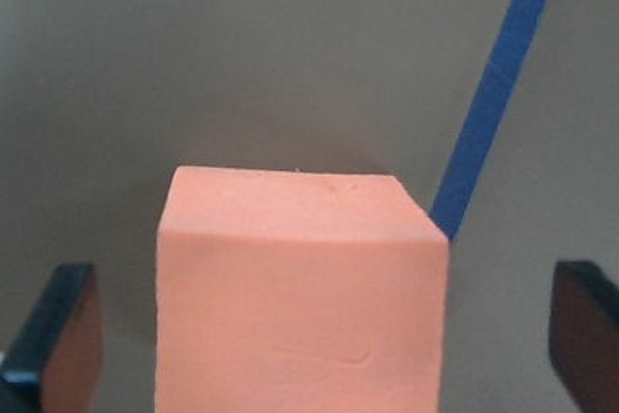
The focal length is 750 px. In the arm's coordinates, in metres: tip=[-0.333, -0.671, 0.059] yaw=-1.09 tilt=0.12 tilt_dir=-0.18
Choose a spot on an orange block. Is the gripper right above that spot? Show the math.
Orange block: at (303, 279)
Spot straight below the gripper: (321, 281)
Offset right in the picture ≈ -0.004 m
Offset up in the picture ≈ 0.000 m
Picture right, in the arm's axes = (cos(yaw), sin(yaw)) = (cos(-1.09), sin(-1.09)) = (0.462, -0.887)
Picture up, in the arm's axes = (-sin(yaw), cos(yaw)) = (0.887, 0.462)
Move = offset right · picture right + offset up · picture up = -0.004 · (0.462, -0.887) + 0.000 · (0.887, 0.462) = (-0.002, 0.004) m
New position = tip + move = (-0.333, -0.671) + (-0.002, 0.004) = (-0.335, -0.667) m
Length of the move = √((-0.002)² + 0.004²) = 0.004 m
Lined up (within 0.02 m)? 0.004 < 0.02, so yes
